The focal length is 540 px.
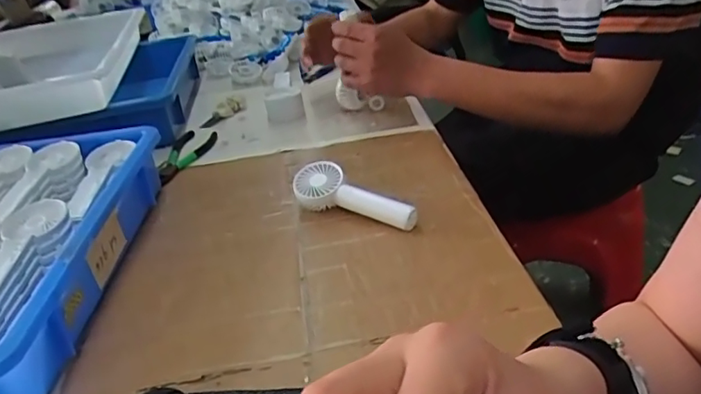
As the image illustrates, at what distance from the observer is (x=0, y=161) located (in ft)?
2.00

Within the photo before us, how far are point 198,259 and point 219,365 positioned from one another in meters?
0.15

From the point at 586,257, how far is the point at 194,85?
79.2cm

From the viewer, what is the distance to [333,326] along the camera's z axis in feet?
1.45

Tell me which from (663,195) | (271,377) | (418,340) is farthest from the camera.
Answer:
(663,195)

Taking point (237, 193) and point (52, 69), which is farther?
point (52, 69)

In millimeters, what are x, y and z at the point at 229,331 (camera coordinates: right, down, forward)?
(-101, 113, 453)

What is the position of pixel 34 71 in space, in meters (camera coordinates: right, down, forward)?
(-0.509, -0.203, 0.871)

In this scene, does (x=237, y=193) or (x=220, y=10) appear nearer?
(x=237, y=193)

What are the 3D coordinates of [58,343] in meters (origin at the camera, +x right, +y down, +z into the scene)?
(-0.227, 0.114, 0.421)

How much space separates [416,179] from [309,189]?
0.13 metres

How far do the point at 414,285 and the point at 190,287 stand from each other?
210 millimetres

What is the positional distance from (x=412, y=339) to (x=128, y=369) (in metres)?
0.33

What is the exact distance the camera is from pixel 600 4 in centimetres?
75.2

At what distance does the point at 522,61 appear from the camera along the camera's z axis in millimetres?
1015

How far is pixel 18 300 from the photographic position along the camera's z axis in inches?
17.83

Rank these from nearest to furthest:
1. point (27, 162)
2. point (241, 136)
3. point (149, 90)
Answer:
point (27, 162) → point (241, 136) → point (149, 90)

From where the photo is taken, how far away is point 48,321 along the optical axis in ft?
1.34

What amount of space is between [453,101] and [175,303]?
49.2 cm

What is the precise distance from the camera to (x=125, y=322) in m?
0.47

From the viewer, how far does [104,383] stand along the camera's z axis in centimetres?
41.9

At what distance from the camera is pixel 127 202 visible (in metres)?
0.55

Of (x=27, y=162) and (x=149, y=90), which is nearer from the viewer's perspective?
(x=27, y=162)
